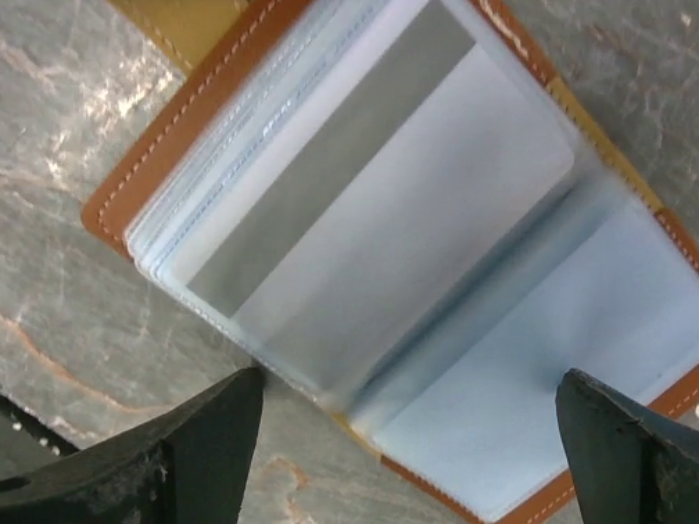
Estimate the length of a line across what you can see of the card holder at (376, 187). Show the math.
Physical span ≈ 14.4 cm
Edge pixels: (215, 48), (646, 404)
Span in pixels = √((646 - 215)² + (404 - 48)²) = 559 px
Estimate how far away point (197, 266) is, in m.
0.128
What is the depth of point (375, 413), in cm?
14.9
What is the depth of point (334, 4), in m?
0.111
